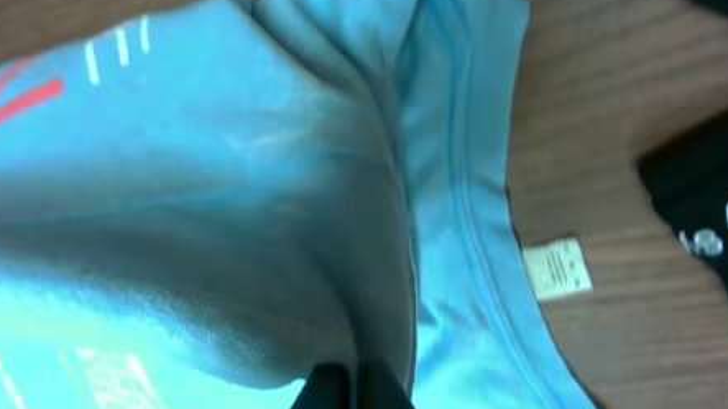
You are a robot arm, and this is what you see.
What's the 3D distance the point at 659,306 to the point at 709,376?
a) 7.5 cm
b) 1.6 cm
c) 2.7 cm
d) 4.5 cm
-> d
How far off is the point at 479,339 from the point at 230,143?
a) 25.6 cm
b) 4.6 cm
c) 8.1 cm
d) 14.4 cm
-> d
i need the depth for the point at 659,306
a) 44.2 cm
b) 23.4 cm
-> b
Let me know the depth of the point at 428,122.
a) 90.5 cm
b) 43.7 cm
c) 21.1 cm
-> c
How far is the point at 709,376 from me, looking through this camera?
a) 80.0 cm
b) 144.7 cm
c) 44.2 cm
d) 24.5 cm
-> d
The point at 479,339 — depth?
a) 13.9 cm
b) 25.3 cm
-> b
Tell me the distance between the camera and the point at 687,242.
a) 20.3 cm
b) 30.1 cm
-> a
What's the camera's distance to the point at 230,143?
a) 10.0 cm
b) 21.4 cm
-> b
